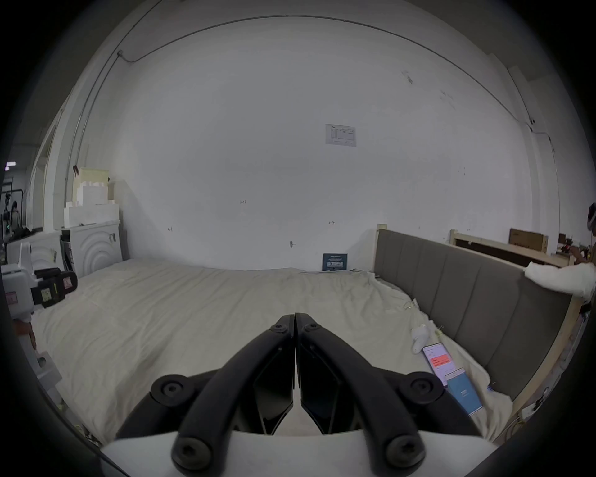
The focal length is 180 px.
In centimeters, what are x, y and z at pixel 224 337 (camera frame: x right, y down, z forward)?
(-23.8, 31.4, 47.9)

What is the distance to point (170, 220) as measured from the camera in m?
1.159

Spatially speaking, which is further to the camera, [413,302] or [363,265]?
[363,265]

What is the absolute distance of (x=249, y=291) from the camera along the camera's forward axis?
826mm

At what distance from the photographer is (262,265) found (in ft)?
3.994

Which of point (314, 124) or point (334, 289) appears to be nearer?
point (334, 289)

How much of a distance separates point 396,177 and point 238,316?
4.369 feet

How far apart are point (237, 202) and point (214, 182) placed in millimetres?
237

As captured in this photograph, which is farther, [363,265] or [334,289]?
[363,265]

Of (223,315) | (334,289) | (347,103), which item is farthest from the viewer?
(347,103)

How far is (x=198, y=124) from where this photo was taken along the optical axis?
3.434ft

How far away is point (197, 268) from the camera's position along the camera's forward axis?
108.8 cm

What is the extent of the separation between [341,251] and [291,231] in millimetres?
378

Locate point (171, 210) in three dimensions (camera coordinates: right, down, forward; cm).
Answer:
(-100.3, -22.3, 114.8)

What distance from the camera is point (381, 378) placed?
45mm

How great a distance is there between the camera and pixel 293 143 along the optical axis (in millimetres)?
1099

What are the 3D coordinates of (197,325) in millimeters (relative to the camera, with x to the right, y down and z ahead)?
(-354, 305, 507)

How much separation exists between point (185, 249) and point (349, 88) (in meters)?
1.815

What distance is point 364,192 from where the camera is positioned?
45.54 inches

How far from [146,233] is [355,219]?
1.726m

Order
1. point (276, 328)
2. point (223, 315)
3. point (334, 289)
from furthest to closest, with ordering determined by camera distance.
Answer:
point (334, 289) → point (223, 315) → point (276, 328)

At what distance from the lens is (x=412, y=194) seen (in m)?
1.158

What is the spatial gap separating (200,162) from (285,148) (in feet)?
2.103
